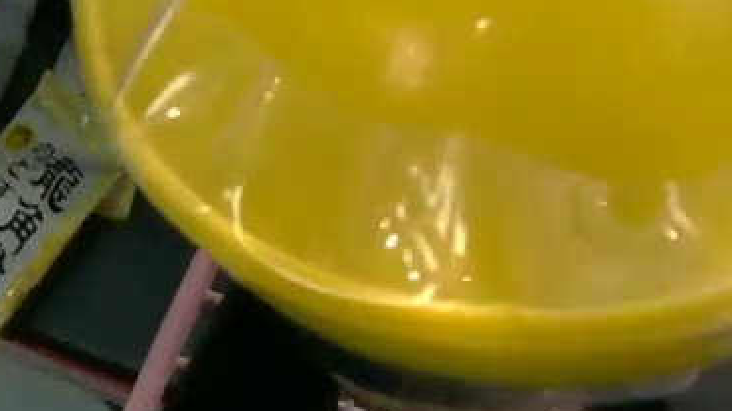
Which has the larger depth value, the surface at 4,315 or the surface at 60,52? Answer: The surface at 60,52 is farther.
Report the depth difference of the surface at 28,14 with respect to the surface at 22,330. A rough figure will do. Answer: By about 10 centimetres.
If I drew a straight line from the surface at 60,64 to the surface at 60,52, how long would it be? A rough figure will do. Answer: My estimate is 4 centimetres.
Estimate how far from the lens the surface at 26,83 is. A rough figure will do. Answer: 56 centimetres.
